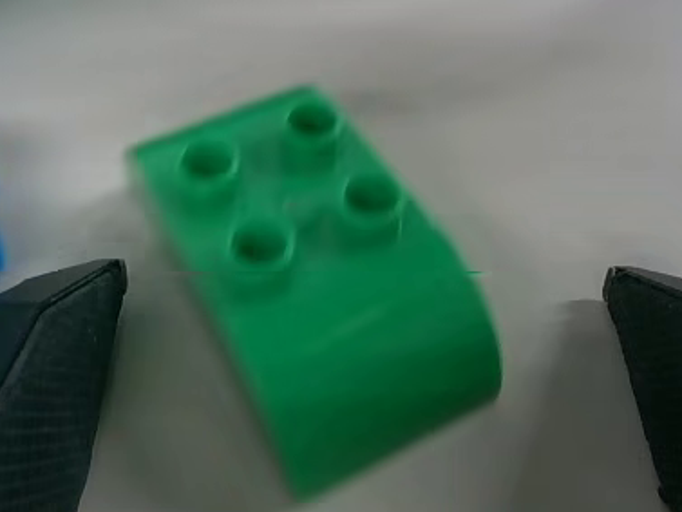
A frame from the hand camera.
The real-world distance between the point at (x=82, y=426) and the point at (x=290, y=160) is approximately two inches.
From where the picture was taken, the point at (x=281, y=369) is about three inches away.
The point at (x=378, y=304) sits three inches from the camera.
Looking through the camera, the point at (x=187, y=185) is about four inches away.
The depth of the point at (x=319, y=261) is four inches.
The distance between the lens and the point at (x=82, y=426) is three inches.
